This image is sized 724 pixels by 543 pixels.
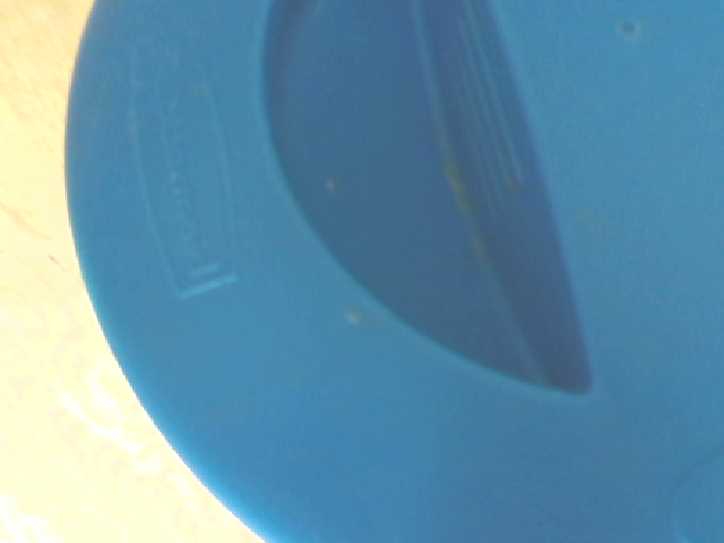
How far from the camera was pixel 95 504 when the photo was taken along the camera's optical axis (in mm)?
486

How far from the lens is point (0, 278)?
37.9 cm

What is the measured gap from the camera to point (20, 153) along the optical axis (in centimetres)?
34.4

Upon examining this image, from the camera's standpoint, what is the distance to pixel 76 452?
0.457m

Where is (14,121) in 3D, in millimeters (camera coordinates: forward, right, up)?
(336, -139, 60)

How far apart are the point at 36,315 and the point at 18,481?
0.391 ft

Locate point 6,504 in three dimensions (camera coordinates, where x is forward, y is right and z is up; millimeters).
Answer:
(467, -198, -130)

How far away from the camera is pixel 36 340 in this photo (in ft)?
1.327

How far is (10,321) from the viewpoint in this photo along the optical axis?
394 millimetres

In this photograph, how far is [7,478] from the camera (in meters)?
0.456

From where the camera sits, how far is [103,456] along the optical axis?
464 millimetres

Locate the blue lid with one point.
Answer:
[425, 274]
